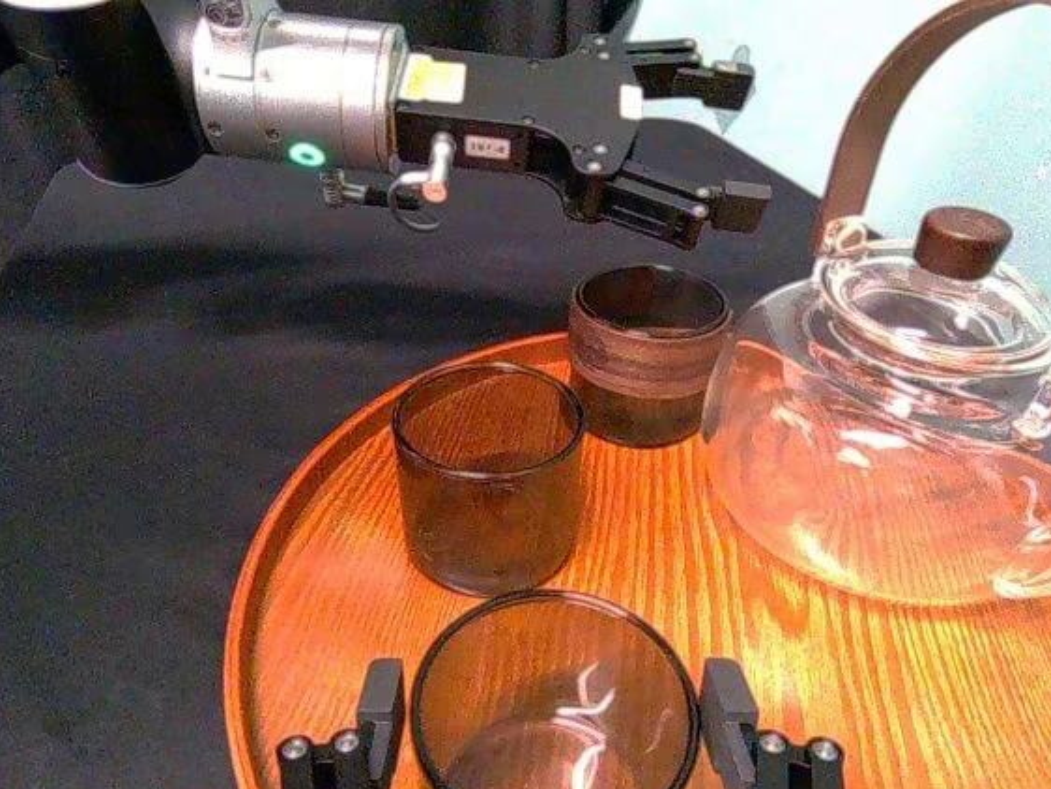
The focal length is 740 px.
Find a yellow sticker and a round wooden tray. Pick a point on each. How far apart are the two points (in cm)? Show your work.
Yellow sticker: pixel (438, 83), depth ≈ 29.2 cm
Round wooden tray: pixel (975, 718), depth ≈ 22.7 cm
Gap in the image plane ≈ 29.0 cm
Depth gap = 29.2 − 22.7 = 6.5 cm
Straight-line distance = √(gap in the image plane² + depth gap²) = √(29.0² + 6.5²) = 29.7 cm
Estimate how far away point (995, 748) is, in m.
0.220
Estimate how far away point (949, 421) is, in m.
0.224
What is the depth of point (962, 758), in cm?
21.7
